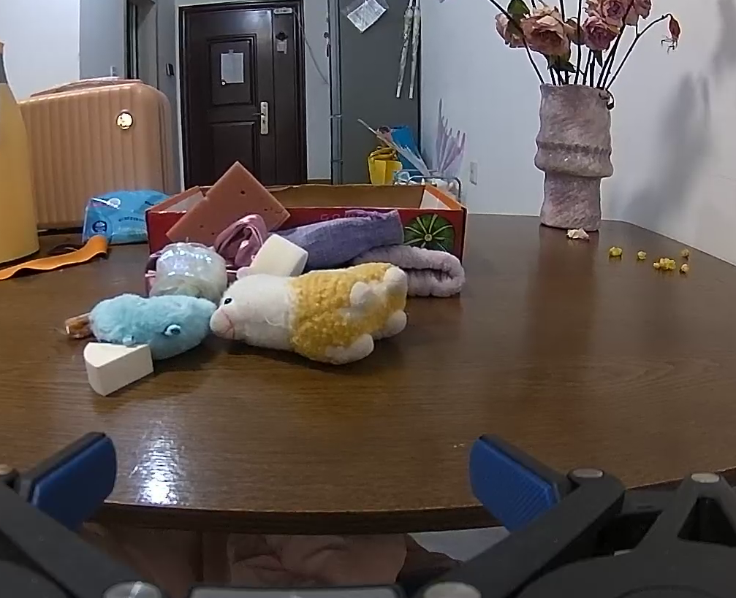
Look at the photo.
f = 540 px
Is the surface at 324,14 nearer the camera than the surface at 512,236, or is it the reverse? -> surface at 512,236
Compute the depth of the surface at 525,233 in camera coordinates. [millimeters] Leave out the unit. -> 808
Estimate the distance between the camera and the surface at 297,272. [millimeters] Leave out the unit. -> 415
Based on this photo, what's the distance between the surface at 300,8 and the surface at 512,236 (millimeters)? Leave out the unit. -> 4625
Which is more close to camera, the surface at 300,8 or the surface at 526,478? -> surface at 526,478
